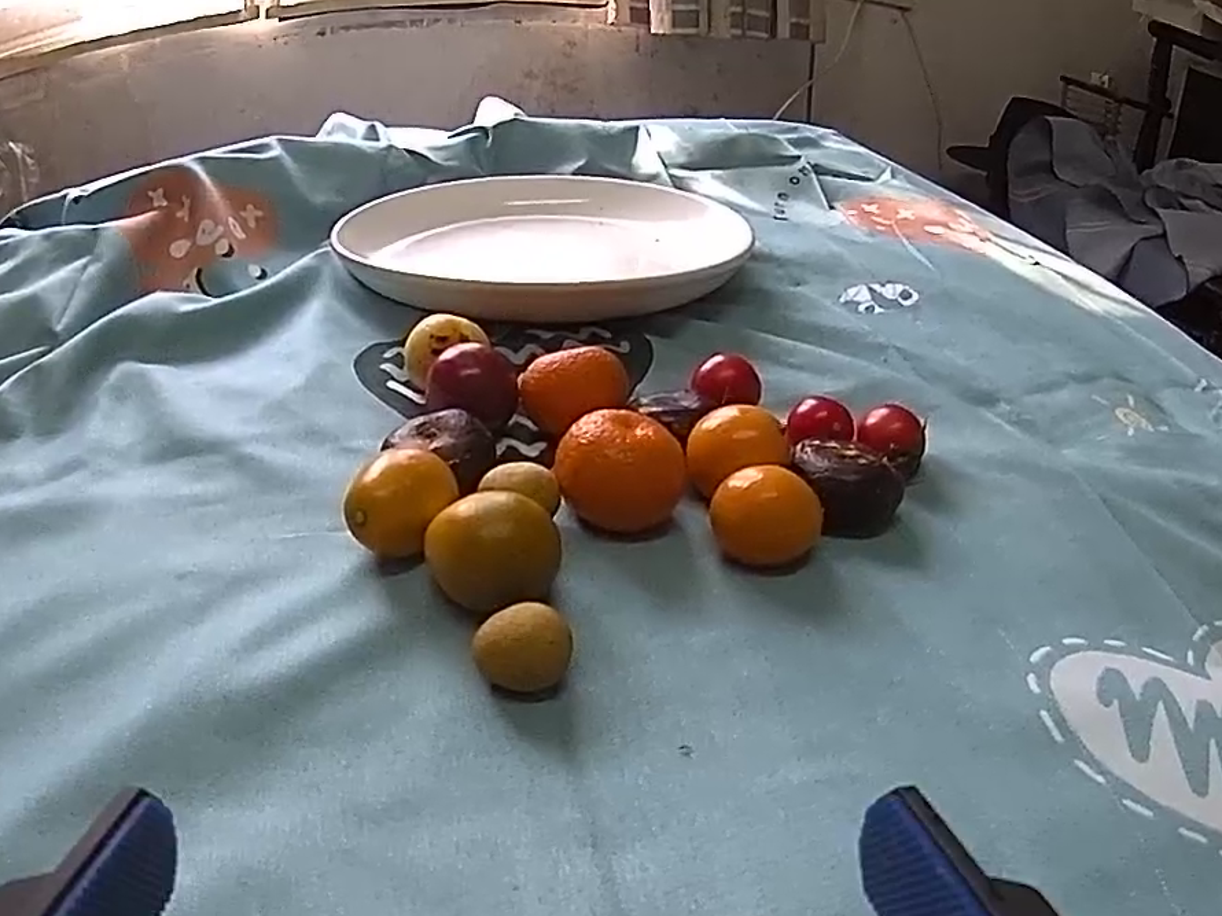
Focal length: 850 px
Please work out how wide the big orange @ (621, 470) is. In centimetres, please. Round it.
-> 5 cm.
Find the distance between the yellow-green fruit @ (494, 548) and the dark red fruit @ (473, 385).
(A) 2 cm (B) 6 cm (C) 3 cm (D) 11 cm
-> D
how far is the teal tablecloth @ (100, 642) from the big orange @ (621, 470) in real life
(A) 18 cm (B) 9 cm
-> A
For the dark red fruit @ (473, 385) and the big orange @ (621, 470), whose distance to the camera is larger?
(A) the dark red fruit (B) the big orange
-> A
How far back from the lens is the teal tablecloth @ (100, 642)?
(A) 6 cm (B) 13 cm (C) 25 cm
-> C
